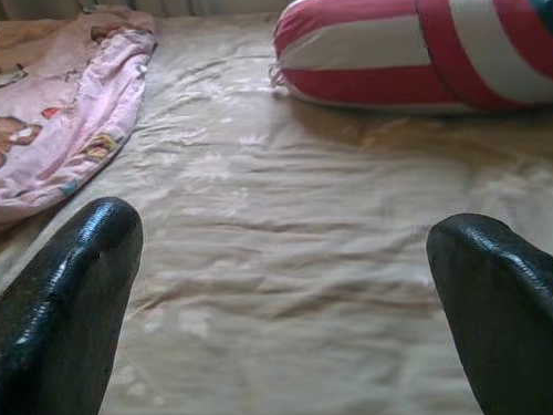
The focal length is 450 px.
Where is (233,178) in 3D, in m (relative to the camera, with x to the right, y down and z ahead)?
(-0.065, -0.042, 0.657)

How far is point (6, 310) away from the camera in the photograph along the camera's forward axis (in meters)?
0.060

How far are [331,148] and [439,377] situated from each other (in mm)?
410

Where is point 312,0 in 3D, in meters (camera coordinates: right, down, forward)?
(0.060, -0.356, 0.767)

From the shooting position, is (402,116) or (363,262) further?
(402,116)

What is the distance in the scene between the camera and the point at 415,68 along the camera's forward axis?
701 mm

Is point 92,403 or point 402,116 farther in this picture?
point 402,116

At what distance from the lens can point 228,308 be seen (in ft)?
1.489

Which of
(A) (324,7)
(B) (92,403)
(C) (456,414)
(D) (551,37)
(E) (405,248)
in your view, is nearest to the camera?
(B) (92,403)

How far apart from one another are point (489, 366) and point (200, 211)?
1.740 ft

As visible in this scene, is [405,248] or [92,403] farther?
[405,248]

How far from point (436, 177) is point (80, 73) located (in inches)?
31.21

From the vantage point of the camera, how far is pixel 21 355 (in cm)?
5.4

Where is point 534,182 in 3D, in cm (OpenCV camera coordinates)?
(34.5, -3.4, 61.1)

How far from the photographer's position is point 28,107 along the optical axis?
2.777 ft

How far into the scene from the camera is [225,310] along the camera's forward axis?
45.1 cm

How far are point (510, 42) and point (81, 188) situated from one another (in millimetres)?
663

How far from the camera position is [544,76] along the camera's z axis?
0.676 meters

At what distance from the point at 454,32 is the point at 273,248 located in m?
0.435

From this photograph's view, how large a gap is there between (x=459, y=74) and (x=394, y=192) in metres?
0.232

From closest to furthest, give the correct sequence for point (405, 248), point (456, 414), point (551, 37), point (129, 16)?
point (456, 414)
point (405, 248)
point (551, 37)
point (129, 16)

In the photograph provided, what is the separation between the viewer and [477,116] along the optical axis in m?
0.759

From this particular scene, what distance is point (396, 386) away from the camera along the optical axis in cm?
37.9
